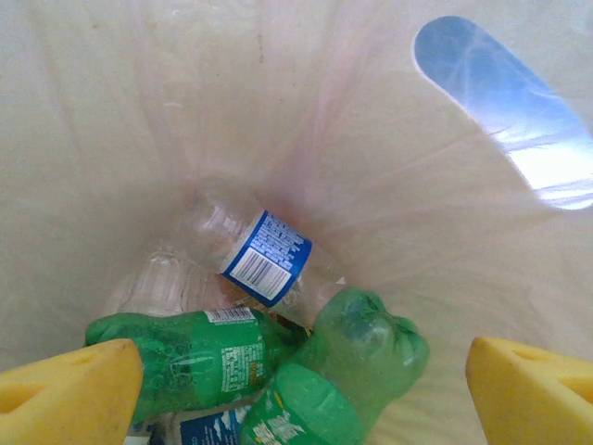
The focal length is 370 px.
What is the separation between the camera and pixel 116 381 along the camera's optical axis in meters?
0.083

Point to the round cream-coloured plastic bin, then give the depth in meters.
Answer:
[139, 139], 0.198 meters

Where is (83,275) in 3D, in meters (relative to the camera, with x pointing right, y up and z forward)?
(-0.149, -0.038, 0.253)

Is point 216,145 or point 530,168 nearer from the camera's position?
point 530,168

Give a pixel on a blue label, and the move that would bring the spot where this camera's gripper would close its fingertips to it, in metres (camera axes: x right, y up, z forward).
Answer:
(264, 260), offset (-0.022, 0.011, 0.139)

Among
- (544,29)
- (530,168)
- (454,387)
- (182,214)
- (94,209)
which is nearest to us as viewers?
(544,29)

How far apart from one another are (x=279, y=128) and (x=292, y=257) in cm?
8.3

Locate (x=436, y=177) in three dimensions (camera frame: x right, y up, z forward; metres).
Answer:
(0.066, 0.021, 0.171)

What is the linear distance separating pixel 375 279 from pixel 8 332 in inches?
9.45

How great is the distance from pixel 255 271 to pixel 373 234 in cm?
7.9

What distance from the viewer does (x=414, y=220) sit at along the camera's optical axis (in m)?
0.196

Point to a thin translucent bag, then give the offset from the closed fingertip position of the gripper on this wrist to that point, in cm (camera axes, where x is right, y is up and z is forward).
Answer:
(389, 158), offset (4.6, 6.8, 9.3)

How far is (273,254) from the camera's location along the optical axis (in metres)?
0.235

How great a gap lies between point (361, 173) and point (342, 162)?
0.043ft

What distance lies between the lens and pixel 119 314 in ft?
0.680

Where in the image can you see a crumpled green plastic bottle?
[358, 357]

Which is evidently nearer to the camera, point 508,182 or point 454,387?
point 508,182

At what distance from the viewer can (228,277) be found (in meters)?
0.240

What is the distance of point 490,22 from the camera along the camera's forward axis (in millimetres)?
122

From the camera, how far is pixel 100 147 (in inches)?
7.37

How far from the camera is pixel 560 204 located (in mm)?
129
